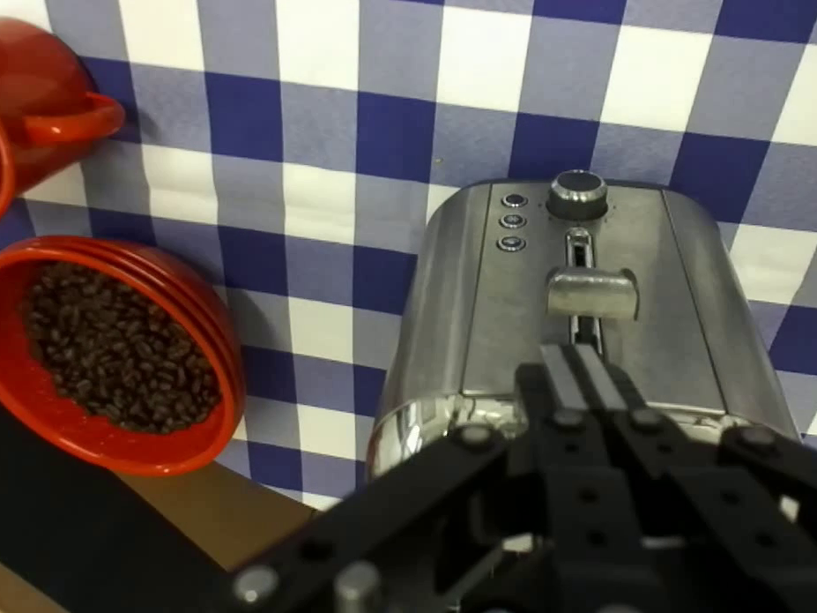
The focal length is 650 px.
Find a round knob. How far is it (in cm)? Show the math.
Location: (575, 201)
Opposite edges: (549, 195), (605, 195)
Size in pixels = 605 - 549 = 56 px
True size: about 2.4 cm
Distance = focal length * true size / size in pixels = 650 * 2.4 / 56 = 27.9 cm
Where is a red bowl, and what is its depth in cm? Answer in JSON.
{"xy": [133, 452], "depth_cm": 41.3}
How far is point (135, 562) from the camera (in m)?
0.750
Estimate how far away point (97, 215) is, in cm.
38.8
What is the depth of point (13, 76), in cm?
29.7
